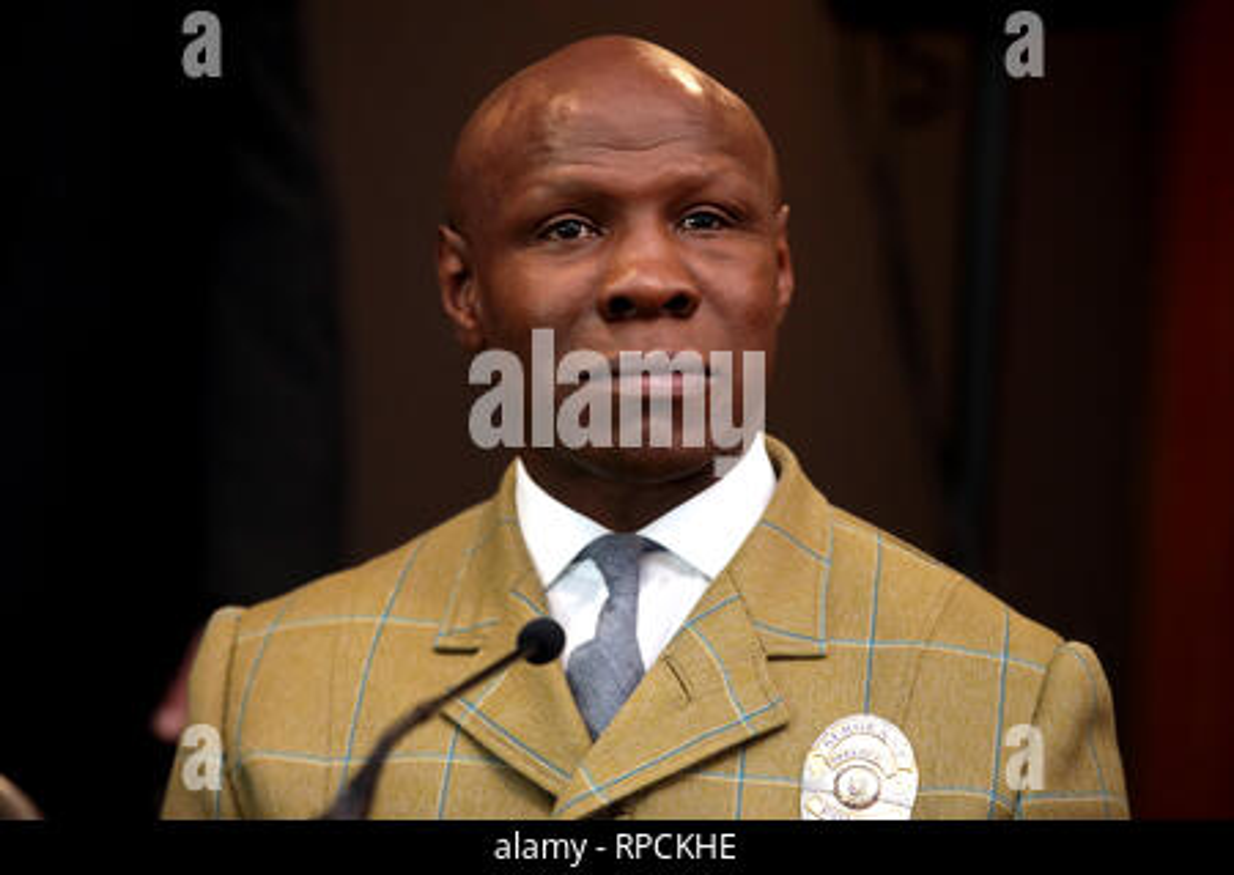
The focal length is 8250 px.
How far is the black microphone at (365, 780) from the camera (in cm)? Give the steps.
Edge pixels: (319, 819), (556, 621)
Actual size across the line of sight ≈ 13.6 cm
Apparent size = √((556 - 319)² + (819 - 621)²) = 309 px
Distance from the camera = focal length · actual size / apparent size = 8250 · 13.6 / 309 = 363.1 cm
